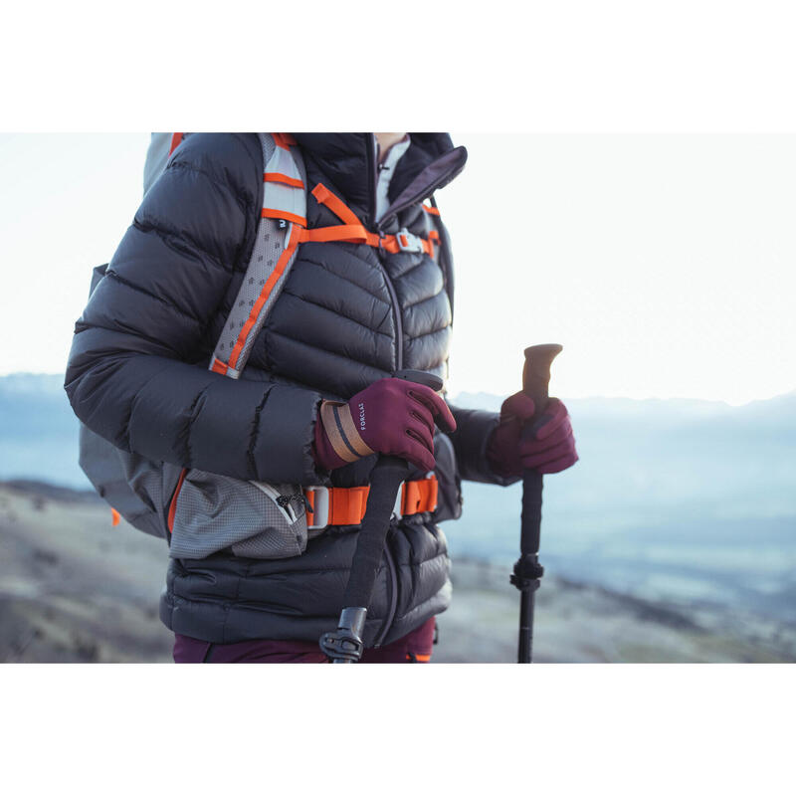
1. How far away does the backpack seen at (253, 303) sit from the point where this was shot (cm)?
About 117.1 centimeters
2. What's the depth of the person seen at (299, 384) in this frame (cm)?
About 119.6 centimeters
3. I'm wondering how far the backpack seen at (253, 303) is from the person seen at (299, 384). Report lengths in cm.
About 11.7 centimeters
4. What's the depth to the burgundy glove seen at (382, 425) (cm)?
About 110.5 centimeters
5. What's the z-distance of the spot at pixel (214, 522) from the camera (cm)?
About 115.8 centimeters
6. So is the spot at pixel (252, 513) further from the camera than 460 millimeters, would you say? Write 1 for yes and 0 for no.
1
